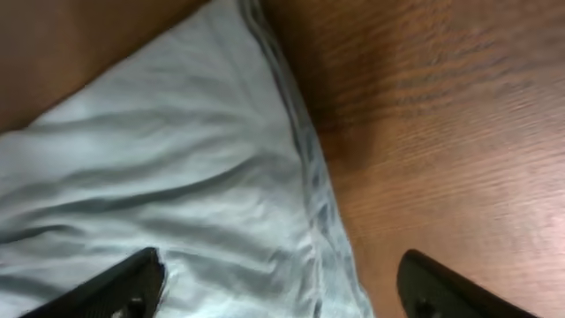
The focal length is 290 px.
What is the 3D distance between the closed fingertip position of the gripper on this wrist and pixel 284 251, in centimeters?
6.9

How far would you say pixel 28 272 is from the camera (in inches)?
11.91

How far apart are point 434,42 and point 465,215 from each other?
0.236ft

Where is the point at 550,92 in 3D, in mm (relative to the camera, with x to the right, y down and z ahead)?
(91, -22, 96)

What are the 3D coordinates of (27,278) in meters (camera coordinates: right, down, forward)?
(-0.274, 0.131, 0.308)

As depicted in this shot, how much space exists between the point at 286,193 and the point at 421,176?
0.209 feet

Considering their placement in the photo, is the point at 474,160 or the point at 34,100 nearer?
the point at 474,160

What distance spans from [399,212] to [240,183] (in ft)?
0.267

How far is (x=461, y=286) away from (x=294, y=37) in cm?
10.4

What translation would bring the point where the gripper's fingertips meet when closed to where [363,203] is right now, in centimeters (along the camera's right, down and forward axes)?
(4.0, -1.3, 4.1)

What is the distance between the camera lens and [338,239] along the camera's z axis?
14.7cm

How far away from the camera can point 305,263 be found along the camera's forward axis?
15.9 cm

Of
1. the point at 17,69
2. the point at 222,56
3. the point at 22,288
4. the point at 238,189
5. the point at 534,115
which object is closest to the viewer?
the point at 534,115

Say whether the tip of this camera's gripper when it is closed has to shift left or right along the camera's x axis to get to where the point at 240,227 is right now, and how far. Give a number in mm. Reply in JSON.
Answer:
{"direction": "left", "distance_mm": 23}

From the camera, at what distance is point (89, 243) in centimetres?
23.6

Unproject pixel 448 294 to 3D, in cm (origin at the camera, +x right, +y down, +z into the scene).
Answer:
(4.0, 3.3, 6.8)

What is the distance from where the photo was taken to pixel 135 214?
0.658 feet

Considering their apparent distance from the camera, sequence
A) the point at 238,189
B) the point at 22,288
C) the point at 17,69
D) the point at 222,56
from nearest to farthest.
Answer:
the point at 222,56 < the point at 238,189 < the point at 17,69 < the point at 22,288

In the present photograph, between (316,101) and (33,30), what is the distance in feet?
0.606

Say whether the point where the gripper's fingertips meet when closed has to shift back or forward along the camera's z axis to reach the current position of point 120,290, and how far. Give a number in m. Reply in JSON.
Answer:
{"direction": "back", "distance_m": 0.024}

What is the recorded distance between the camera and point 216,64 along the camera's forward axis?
138 mm

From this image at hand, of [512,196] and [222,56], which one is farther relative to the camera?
[222,56]

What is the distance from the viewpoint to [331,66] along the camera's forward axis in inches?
4.69

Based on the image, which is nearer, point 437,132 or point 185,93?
point 437,132

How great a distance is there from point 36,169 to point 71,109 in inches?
3.34

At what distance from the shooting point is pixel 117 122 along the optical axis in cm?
17.7

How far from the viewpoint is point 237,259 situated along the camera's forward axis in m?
0.177
